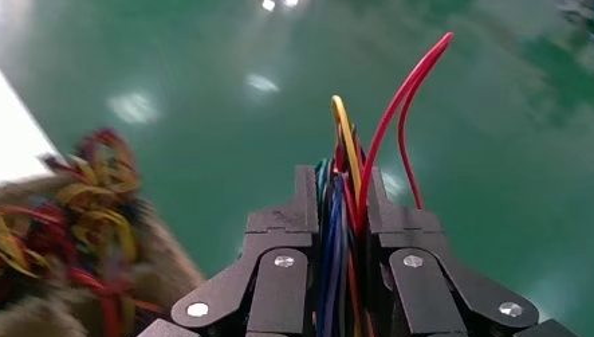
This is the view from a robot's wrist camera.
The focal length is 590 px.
**distance camera pixel column 492, row 124
(Unit: meters) Just the number.**
2.74

**Range to pixel column 56, row 124 (meters)? Just the number.**
1.85

**Depth check: which is nearer the camera, pixel column 58, row 177 or pixel column 146, row 124?**
pixel column 58, row 177

**How much distance separates the camera from pixel column 535, row 73 (meters)? Just the number.**
3.34

